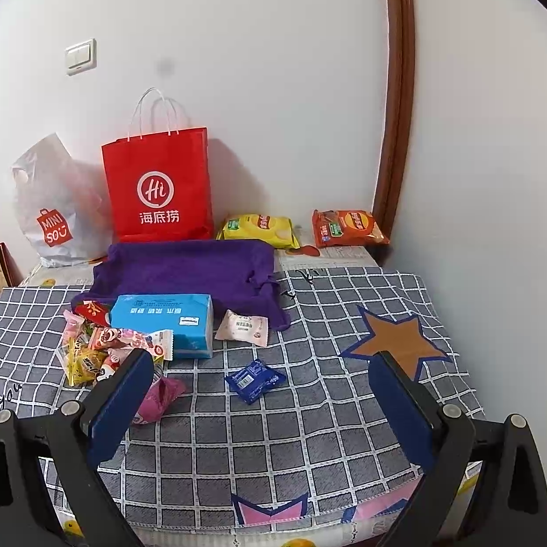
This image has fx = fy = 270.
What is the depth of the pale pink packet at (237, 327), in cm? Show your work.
Real span ≈ 7.6 cm
Edges: (220, 324), (268, 333)
Span in pixels = √((268 − 220)² + (333 − 324)²) = 49 px
Distance = focal length × real span / span in pixels = 270 × 7.6 / 49 = 41.9 cm
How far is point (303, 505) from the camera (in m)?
0.207
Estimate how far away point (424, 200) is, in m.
0.547
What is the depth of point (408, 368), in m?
0.344
